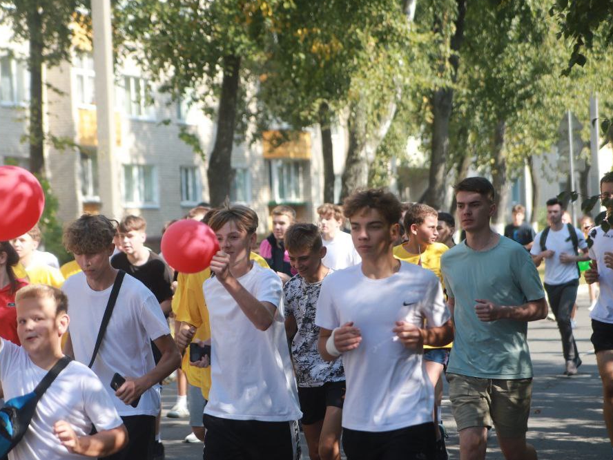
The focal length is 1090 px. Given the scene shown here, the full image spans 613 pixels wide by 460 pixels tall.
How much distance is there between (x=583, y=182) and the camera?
54.4 meters

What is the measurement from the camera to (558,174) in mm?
57644

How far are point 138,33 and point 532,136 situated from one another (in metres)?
17.8

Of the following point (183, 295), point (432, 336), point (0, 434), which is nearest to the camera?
point (0, 434)

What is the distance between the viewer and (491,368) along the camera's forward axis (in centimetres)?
613

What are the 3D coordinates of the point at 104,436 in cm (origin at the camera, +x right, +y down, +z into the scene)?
(-80, 81, 426)

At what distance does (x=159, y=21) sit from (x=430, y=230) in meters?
13.0

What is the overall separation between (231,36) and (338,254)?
34.2ft

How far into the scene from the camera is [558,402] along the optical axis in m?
11.6

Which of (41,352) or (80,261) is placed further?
(80,261)

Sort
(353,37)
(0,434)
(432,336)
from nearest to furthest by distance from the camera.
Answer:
(0,434)
(432,336)
(353,37)

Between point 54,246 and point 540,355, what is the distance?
12129 millimetres

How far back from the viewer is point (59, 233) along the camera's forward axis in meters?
25.0

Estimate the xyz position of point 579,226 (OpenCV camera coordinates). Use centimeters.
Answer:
(694, -9, 2772)

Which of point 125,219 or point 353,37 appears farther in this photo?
point 353,37

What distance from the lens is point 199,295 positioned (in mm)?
6555

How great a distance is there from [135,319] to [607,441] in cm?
541

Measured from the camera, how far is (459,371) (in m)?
6.25

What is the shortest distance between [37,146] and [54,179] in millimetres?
16203

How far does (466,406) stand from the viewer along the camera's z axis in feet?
20.2

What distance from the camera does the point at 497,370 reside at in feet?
20.1

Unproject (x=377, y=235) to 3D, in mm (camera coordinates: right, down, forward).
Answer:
(331, 24, 5029)

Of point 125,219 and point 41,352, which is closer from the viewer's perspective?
point 41,352
